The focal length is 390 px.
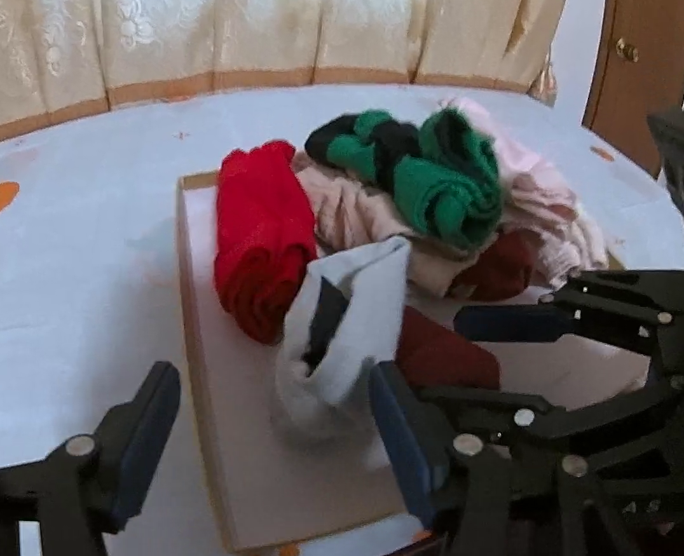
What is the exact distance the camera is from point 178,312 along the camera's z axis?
0.696ft

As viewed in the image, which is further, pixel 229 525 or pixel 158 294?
pixel 158 294

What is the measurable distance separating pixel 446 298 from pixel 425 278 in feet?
0.176

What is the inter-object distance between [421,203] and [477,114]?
0.142 meters

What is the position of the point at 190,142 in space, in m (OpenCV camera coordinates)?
(-0.161, -0.148, 0.381)

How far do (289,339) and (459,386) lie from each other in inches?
2.90

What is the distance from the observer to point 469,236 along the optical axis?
181mm

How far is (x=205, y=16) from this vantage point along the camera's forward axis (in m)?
0.419

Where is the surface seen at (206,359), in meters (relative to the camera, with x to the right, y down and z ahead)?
(-0.069, 0.043, 0.190)

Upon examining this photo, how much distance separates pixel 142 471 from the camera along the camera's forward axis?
0.072 metres

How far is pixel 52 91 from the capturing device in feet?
1.272

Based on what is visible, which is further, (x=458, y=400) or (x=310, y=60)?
(x=310, y=60)

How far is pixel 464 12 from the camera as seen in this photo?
1.748ft

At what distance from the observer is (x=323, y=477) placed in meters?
0.154

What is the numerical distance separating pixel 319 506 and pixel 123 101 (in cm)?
56.1

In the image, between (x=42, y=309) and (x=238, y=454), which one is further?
(x=42, y=309)

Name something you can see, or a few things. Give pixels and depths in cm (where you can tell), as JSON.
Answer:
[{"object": "shallow drawer", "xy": [196, 345]}, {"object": "white-clothed table", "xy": [43, 281], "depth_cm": 21.3}]

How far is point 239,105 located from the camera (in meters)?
0.474
